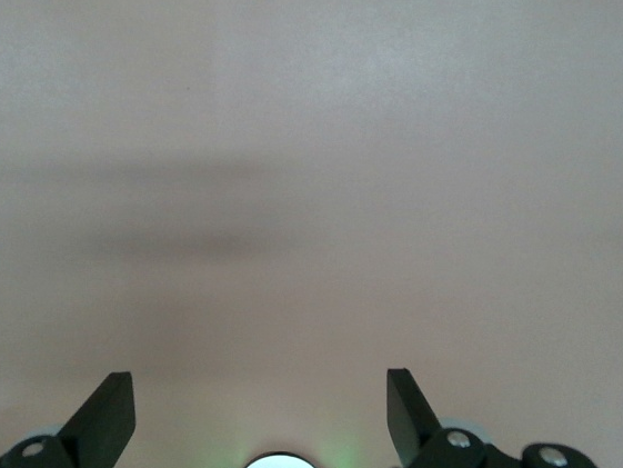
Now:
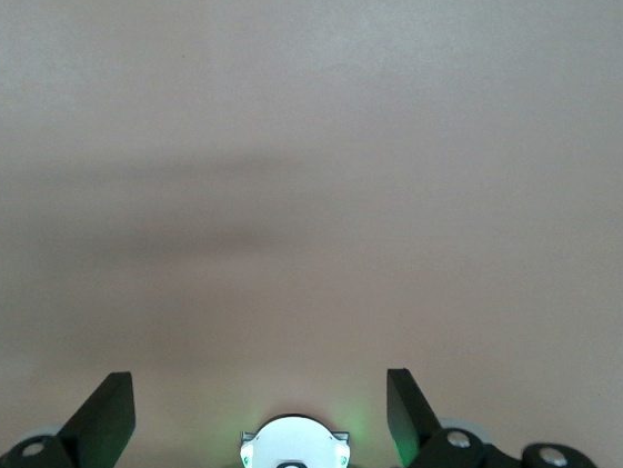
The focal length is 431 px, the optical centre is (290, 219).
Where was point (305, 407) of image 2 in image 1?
[292, 445]
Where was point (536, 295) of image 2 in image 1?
[529, 338]
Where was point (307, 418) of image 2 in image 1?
[294, 456]
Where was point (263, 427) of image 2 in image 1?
[249, 465]
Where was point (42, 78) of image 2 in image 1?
[39, 98]
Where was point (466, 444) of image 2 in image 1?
on the gripper
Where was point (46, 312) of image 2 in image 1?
[26, 338]
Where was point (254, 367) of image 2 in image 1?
[242, 401]
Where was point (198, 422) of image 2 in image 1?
[180, 457]
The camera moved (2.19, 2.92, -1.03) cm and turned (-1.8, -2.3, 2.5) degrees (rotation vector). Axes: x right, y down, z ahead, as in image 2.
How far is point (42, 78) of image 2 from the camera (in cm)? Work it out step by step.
In image 1: (39, 98)
Lens distortion: small
Corrected for the turn = (39, 98) rotated by (1.8, 2.3, -2.5) degrees = (54, 97)
Disparity in y = 97 − 78 = 19 px
Pixels from centre = 97 − 219 = -122 px
Depth = (focal length × move down − pixels from centre × move ahead) ÷ disparity = (431 × 2.92 − (-122) × (-1.03)) ÷ 19 = (1258.52 − 125.66) ÷ 19 = 1132.86 ÷ 19 = 59.6 cm
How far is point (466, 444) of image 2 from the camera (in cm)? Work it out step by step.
In image 1: it moves with the camera, so can't triangulate
Estimated depth ≈ 10.1 cm
